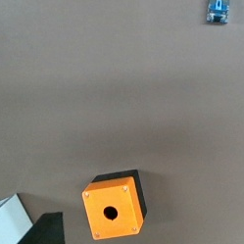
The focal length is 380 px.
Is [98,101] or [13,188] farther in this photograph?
[13,188]

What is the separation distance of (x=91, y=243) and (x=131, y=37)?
35.0 cm

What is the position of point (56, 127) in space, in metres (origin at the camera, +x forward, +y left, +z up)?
(0.643, 0.101, -0.008)

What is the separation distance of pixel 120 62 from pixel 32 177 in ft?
0.80

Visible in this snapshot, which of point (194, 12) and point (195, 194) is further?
point (195, 194)

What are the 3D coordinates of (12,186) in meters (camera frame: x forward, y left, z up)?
(0.689, 0.176, -0.104)

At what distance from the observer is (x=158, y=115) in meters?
0.59

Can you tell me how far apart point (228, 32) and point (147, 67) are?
0.440 feet

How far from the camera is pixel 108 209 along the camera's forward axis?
1.958 ft

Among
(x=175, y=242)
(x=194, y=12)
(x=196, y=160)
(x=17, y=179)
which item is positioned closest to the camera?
(x=194, y=12)

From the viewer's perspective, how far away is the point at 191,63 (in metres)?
0.56

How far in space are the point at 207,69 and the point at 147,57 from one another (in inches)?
3.67

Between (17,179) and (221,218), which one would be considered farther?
(17,179)

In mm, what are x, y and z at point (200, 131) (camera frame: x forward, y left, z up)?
(584, -121, -16)

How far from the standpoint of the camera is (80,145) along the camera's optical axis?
0.64 meters

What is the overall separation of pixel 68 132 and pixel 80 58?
122 mm

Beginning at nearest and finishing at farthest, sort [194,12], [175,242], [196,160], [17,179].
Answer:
[194,12], [196,160], [175,242], [17,179]

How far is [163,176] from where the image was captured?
618mm

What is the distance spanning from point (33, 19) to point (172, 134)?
0.916ft

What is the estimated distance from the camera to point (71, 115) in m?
0.63

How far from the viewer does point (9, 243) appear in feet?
2.06

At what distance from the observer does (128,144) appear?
619mm

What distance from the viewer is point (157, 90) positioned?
1.920ft
